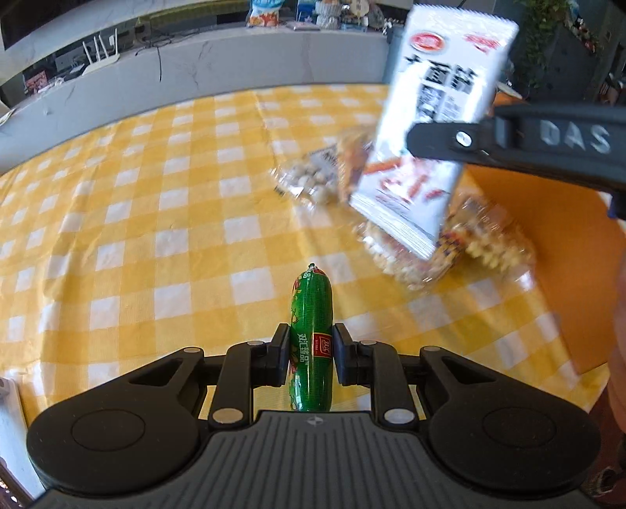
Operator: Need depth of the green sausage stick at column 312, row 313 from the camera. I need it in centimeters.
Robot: 13.1 cm
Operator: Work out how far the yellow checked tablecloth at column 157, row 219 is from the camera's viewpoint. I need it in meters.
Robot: 0.245 m
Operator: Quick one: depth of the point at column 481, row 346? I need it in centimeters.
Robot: 20.1 cm
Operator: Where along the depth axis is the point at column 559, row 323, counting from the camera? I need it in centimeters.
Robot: 21.2 cm
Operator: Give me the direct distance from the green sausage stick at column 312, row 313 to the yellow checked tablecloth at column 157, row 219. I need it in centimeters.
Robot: 19.6 cm
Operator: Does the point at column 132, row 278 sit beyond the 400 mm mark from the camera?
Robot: no
